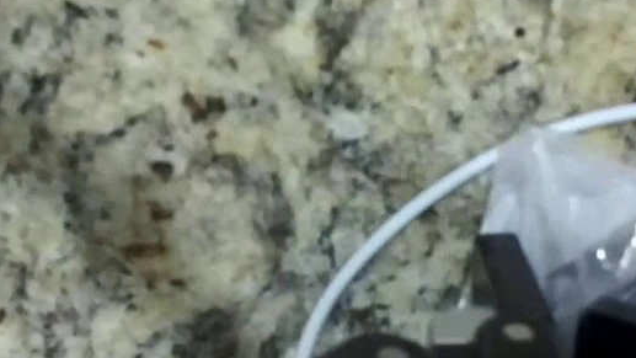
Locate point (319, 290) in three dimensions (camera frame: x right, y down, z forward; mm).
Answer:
(0, 22, 175)

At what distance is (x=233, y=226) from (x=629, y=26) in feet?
0.277

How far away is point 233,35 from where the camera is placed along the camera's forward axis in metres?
0.167

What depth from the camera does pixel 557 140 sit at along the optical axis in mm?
170

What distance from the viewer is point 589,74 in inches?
6.72

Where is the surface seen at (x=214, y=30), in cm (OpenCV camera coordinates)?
(-1.9, -2.7, 16.7)

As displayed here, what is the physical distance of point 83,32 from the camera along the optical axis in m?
0.166

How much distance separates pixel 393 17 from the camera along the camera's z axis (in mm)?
168

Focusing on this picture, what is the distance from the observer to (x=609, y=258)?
158 millimetres

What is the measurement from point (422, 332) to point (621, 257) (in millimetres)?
42

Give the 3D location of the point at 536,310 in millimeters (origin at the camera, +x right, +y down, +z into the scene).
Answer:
(34, 20, 136)

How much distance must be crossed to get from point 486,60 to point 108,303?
0.279ft

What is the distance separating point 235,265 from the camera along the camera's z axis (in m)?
0.173

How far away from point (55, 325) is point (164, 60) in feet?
0.178

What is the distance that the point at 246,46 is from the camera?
16.8 centimetres

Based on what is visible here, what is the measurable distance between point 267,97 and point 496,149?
4.5 cm

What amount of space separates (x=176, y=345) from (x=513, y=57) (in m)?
0.085

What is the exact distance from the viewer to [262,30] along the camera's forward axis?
167 millimetres
